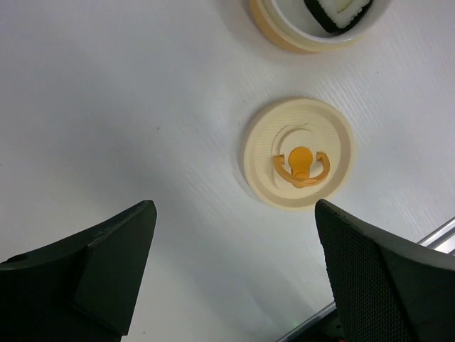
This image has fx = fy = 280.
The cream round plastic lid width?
4.5 inches
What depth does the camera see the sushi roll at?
8.8 inches
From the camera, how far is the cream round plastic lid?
10.7 inches
